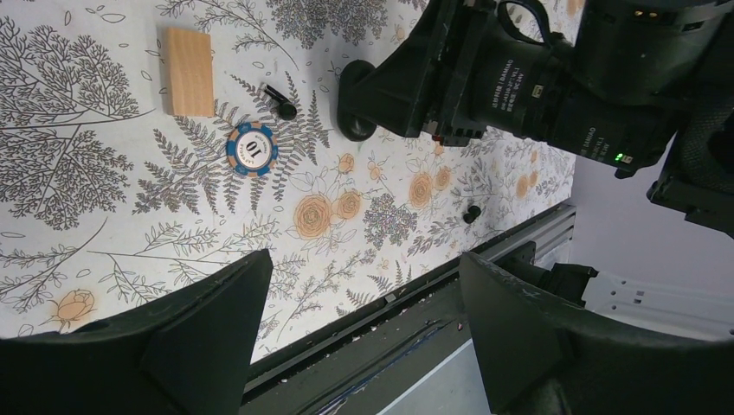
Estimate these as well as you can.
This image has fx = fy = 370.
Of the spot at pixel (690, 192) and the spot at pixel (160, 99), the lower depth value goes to the spot at pixel (690, 192).
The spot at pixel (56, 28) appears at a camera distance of 190 millimetres.
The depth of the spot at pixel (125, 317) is 81 millimetres.
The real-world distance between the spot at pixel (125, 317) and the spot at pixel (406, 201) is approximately 344 millimetres.
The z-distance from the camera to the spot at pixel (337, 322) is 376 millimetres.
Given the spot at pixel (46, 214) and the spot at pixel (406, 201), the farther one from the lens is the spot at pixel (406, 201).
